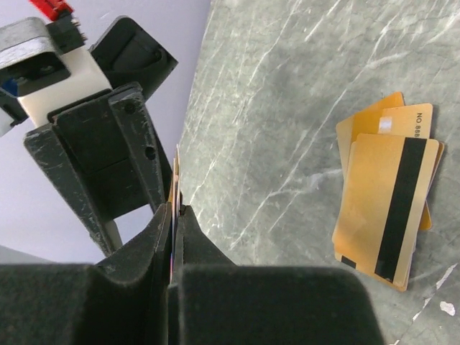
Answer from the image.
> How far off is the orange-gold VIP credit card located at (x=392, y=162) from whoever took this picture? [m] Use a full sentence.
Along the camera's viewing axis, the orange-gold VIP credit card located at (x=392, y=162) is 0.188 m out.
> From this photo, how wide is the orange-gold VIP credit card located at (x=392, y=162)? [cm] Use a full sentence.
The orange-gold VIP credit card located at (x=392, y=162) has a width of 5.1 cm.
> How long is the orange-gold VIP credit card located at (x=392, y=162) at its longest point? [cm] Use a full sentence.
A ruler laid along the orange-gold VIP credit card located at (x=392, y=162) would read about 8.8 cm.
